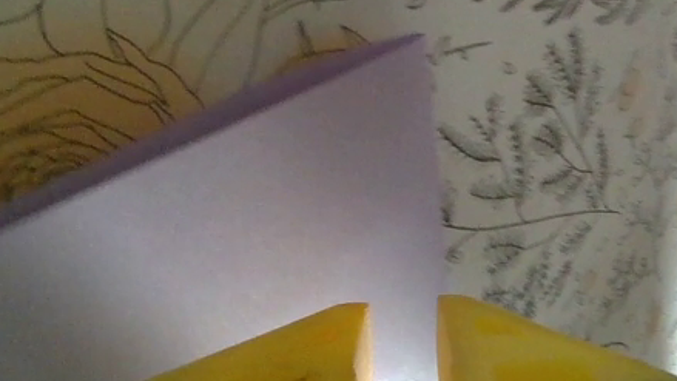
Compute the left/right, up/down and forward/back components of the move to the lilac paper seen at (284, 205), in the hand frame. About 0.02 m to the left, 0.02 m up and 0.01 m forward.
